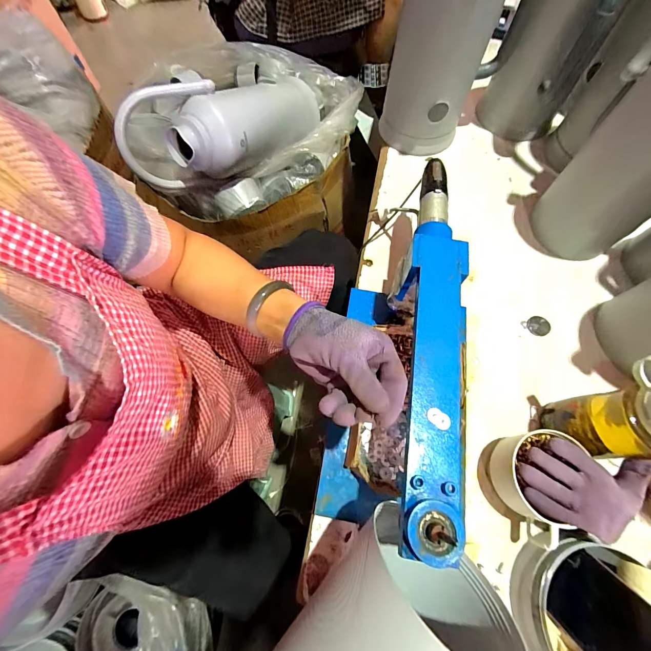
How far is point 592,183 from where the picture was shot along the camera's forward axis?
517 mm

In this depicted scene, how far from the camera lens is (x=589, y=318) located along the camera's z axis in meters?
0.568

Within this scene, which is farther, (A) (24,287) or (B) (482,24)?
(B) (482,24)

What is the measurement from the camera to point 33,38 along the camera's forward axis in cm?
86.8

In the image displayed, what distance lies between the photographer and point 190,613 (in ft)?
1.835

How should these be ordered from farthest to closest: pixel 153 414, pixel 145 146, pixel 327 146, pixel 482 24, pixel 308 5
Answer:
pixel 308 5 → pixel 327 146 → pixel 145 146 → pixel 482 24 → pixel 153 414

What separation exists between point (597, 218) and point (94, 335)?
2.338 feet

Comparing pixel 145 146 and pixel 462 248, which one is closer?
pixel 462 248

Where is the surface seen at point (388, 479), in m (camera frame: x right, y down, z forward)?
(0.082, 0.201, 0.426)

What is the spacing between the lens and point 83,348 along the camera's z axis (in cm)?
25.1

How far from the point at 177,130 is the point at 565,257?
2.559 feet

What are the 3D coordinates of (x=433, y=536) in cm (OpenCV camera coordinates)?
(8.8, 17.3, 26.7)

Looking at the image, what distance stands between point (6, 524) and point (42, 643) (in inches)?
25.53

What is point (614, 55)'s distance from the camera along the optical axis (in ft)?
1.962

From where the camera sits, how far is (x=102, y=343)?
26.0 centimetres

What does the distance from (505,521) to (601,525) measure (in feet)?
0.368

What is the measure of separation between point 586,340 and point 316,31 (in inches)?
46.37

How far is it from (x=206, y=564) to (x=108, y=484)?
0.335 metres

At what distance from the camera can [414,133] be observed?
680mm

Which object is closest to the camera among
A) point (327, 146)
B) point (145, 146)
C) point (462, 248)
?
point (462, 248)

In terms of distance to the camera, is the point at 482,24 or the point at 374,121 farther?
the point at 374,121

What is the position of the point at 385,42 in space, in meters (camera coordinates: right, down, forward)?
(0.190, -0.901, 1.038)

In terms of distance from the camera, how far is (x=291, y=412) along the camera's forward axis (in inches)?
45.29
